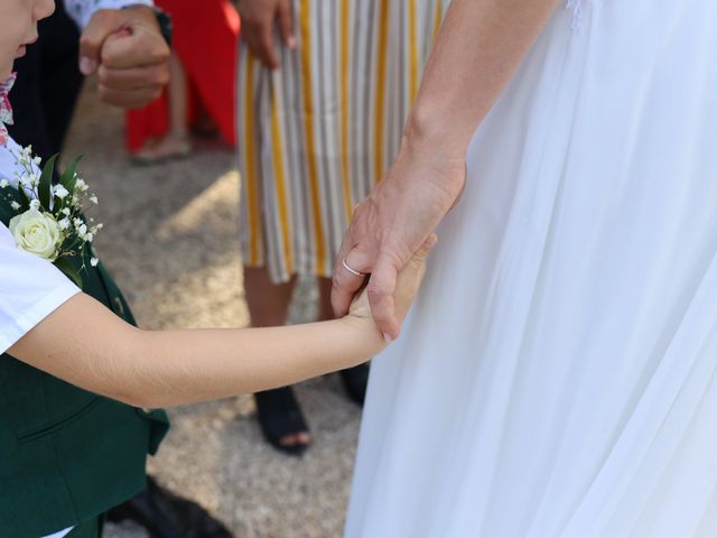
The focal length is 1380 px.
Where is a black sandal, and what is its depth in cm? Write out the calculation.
Pixel: (281, 418)
Edge pixels: (269, 390), (296, 455)
Span in pixels = √((296 - 269)² + (455 - 390)²) = 70 px
Physical span ≈ 13.0 cm
Distance from the camera = focal length · physical span / span in pixels = 1380 · 13.0 / 70 = 256.3 cm
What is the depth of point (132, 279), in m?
3.143
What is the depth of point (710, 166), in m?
1.487
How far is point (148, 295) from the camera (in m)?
3.070
